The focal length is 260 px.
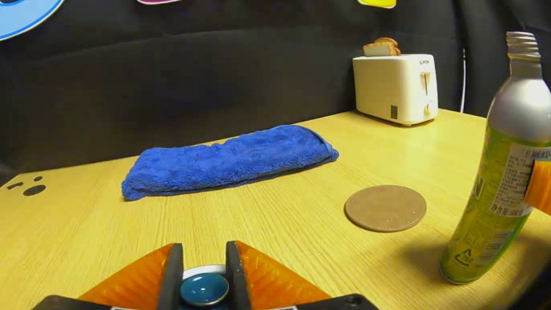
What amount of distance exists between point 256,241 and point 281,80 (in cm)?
43.7

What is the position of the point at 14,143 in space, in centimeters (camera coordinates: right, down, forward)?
(-57.6, -0.7, 36.7)

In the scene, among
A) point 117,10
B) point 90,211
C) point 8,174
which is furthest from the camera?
point 8,174

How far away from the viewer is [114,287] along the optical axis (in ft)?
0.268

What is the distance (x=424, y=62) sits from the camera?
476mm

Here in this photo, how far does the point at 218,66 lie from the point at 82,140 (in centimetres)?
35.2

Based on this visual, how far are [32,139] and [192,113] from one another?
38.4 centimetres

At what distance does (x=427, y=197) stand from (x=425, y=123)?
1.187 ft

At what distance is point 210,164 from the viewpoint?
0.412 metres

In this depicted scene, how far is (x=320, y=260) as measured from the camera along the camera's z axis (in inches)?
8.42

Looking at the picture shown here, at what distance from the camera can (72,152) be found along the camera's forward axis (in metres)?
0.451

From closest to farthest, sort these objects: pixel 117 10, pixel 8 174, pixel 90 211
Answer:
pixel 90 211, pixel 117 10, pixel 8 174

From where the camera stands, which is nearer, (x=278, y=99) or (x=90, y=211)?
(x=90, y=211)

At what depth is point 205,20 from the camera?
0.431 m

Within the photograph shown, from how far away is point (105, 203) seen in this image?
1.108 feet

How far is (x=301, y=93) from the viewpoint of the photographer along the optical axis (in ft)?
2.042

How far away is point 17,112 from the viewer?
33.7 cm

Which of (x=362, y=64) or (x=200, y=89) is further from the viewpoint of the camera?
(x=362, y=64)

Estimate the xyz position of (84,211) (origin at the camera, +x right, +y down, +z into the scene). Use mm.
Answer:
(-276, 108, 308)

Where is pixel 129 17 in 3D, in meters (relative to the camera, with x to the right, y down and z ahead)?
(-0.256, -0.288, 0.360)

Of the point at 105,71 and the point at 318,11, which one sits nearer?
the point at 105,71

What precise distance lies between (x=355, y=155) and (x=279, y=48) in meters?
0.307

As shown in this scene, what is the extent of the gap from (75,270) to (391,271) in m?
0.296
